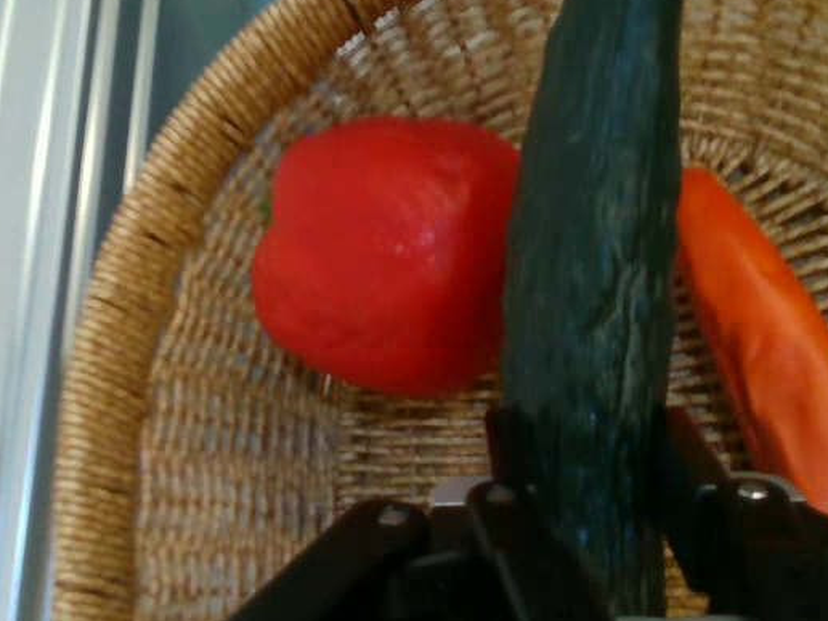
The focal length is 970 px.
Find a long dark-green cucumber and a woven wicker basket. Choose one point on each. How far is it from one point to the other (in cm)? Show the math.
Long dark-green cucumber: at (604, 231), depth ≈ 16.3 cm
Woven wicker basket: at (138, 395), depth ≈ 25.8 cm
Offset across the image ≈ 11.1 cm
Depth offset = 25.8 - 16.3 = 9.5 cm
Distance = sqrt(offset across the image^2 + depth offset^2) = sqrt(11.1^2 + 9.5^2) = 14.6 cm
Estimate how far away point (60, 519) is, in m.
0.237
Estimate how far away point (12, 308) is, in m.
0.366
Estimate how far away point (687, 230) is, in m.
0.247
